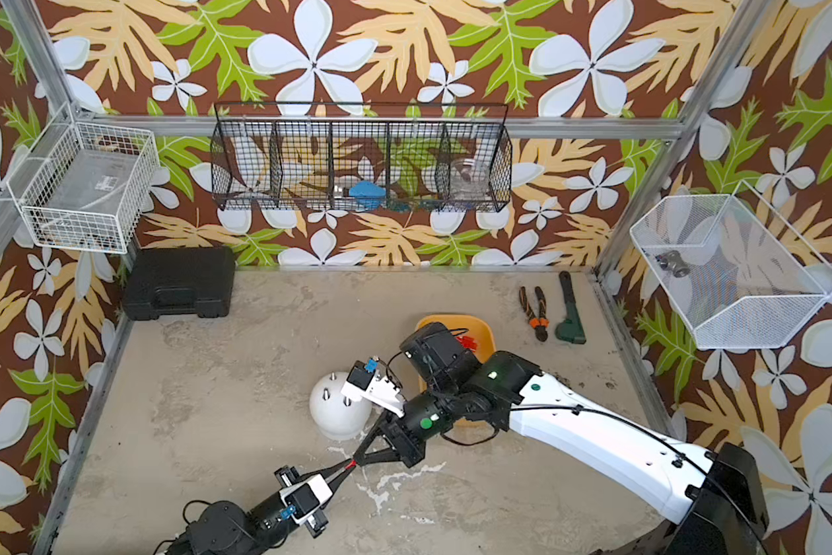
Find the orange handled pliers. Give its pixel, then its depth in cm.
(540, 324), 111.0 cm
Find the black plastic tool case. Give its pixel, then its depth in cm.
(185, 281), 120.6 cm
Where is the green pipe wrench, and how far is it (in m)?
(571, 329), 1.102 m
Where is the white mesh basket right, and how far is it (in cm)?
(696, 245), 91.6 cm
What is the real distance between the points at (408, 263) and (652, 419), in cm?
64.2
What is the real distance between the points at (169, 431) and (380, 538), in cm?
45.5
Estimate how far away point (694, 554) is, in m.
0.43
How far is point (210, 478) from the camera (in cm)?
89.8
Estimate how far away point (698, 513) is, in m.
0.41
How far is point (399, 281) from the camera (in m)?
1.22
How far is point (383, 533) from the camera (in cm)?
83.6
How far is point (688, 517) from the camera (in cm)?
41.4
